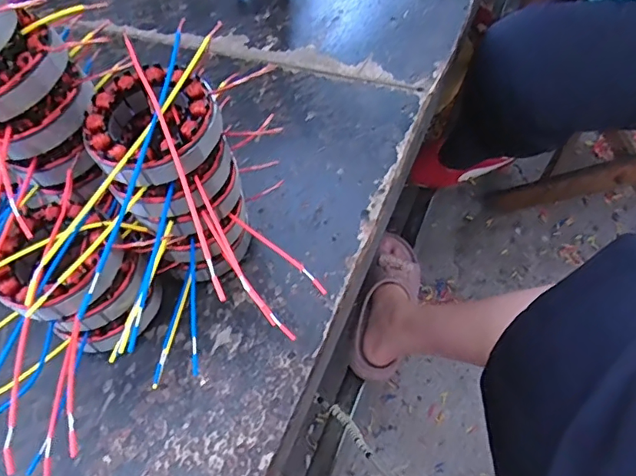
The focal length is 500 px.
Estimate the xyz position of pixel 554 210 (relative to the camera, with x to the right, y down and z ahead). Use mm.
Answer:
(501, -58, 1064)

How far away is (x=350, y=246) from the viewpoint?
0.443 m

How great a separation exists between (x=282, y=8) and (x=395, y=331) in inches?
18.87

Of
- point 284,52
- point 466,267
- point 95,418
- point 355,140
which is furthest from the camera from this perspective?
point 466,267

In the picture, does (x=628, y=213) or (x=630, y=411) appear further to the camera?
(x=628, y=213)

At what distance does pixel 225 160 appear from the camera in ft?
1.221

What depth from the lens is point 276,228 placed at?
1.533 ft

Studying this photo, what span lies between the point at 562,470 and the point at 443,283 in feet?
1.980

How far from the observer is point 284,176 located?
1.654 ft

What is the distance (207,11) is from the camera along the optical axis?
27.65 inches

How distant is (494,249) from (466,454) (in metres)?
0.416

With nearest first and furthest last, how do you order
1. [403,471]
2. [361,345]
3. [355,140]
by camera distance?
[355,140] < [361,345] < [403,471]

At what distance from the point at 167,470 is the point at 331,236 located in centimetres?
22.6

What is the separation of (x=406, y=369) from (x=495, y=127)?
0.461 metres

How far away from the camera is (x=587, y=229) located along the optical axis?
1.049 meters

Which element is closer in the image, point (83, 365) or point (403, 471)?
point (83, 365)

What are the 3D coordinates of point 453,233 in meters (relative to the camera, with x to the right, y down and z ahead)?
(0.292, -0.011, 1.079)

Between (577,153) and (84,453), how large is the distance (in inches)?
46.23

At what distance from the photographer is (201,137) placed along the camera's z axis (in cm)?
32.0

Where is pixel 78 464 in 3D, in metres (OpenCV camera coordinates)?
(-0.170, 0.161, 0.356)

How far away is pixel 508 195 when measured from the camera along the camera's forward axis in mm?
1078

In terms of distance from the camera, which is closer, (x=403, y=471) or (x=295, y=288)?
(x=295, y=288)

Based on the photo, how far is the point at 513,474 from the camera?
0.538 metres
